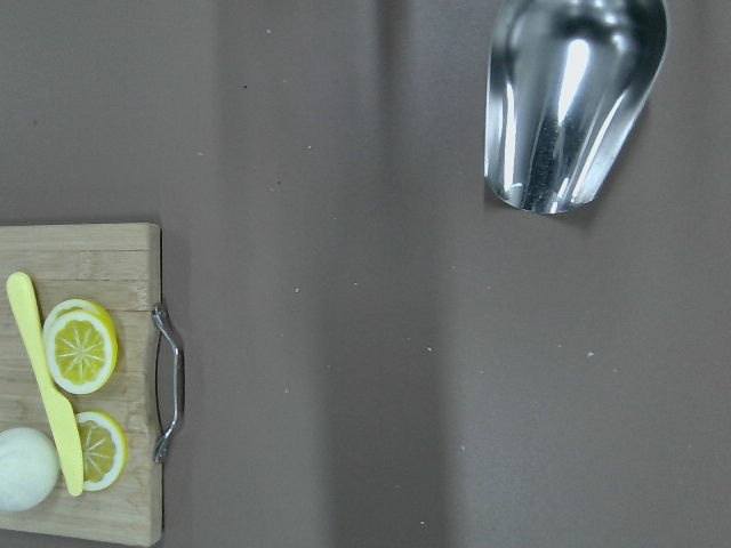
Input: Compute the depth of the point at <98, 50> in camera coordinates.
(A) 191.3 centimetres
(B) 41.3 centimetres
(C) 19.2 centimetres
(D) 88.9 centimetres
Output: B
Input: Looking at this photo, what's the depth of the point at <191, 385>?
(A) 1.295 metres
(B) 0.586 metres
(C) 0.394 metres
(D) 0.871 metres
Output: C
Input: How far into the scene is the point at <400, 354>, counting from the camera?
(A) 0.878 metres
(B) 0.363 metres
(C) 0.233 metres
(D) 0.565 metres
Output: B
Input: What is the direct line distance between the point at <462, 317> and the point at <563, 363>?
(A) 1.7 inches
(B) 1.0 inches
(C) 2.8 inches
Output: C
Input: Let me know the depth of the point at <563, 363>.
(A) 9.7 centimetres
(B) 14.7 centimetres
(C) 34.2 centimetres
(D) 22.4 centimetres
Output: C
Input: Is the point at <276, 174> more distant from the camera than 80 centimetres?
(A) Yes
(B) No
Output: B
